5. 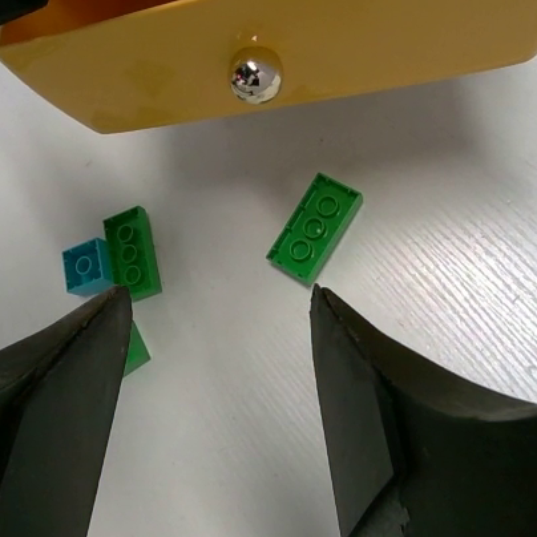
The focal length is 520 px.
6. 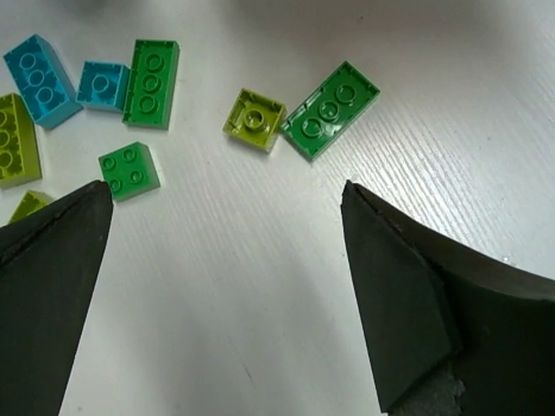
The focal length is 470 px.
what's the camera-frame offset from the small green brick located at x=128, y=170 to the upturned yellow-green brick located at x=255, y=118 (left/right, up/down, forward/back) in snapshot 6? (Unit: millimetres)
86mm right, 36mm up and 0mm back
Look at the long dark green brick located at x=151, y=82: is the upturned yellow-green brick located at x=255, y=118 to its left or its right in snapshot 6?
right
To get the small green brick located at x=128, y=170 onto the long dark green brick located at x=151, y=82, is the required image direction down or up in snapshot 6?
up
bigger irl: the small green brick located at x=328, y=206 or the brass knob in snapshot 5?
the small green brick
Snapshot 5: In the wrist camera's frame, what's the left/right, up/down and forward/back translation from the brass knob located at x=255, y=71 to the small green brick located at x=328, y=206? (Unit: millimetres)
49mm right, 46mm down and 119mm forward
